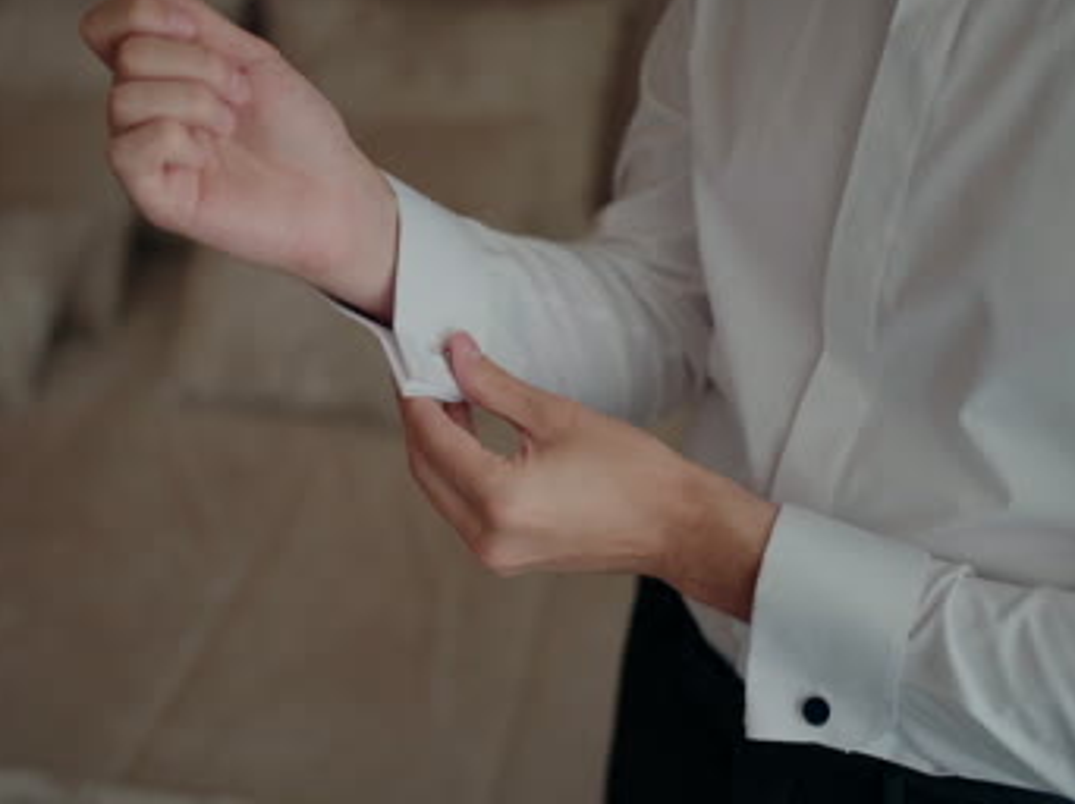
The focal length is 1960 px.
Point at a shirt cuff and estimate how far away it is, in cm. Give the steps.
Position in the image: (831, 632)
Opposite edges: (812, 742), (850, 526)
Span in the image = √((850 - 812)² + (742 - 526)²) = 219 px
Physical span ≈ 11.7 cm
Distance from the camera = focal length · physical span / span in the image = 1960 · 11.7 / 219 = 104.7 cm
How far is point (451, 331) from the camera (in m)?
1.158
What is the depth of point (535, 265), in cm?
121.6
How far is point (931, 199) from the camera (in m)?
1.045
